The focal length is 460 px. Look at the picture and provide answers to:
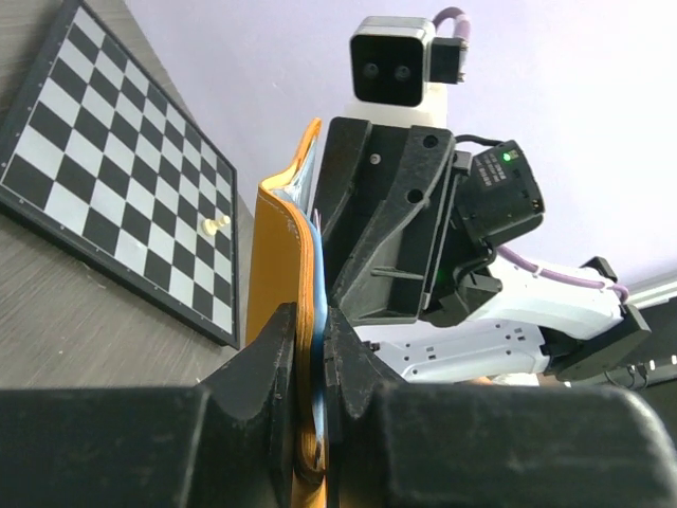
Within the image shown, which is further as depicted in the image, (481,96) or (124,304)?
(481,96)

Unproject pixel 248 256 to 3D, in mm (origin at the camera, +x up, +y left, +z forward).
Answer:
(-4, 139, 694)

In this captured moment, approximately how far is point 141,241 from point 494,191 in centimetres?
32.5

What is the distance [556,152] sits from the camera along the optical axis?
2.420 feet

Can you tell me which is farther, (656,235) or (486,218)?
(656,235)

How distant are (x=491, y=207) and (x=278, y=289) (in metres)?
0.207

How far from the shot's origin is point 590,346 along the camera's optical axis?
49.8 centimetres

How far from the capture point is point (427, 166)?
230 millimetres

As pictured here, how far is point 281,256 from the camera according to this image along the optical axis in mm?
148

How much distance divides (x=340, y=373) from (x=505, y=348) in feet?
1.612

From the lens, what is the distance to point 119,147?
458mm

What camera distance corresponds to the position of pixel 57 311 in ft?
1.130

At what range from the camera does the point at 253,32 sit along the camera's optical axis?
0.663 m

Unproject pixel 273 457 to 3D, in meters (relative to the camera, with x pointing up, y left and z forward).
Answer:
(-0.034, 0.011, 0.075)

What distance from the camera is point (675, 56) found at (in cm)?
66.9

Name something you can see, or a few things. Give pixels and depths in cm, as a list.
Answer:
- orange card holder (274, 254): 15.2 cm

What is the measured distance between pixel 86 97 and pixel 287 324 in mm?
436

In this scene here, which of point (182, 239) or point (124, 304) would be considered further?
point (182, 239)
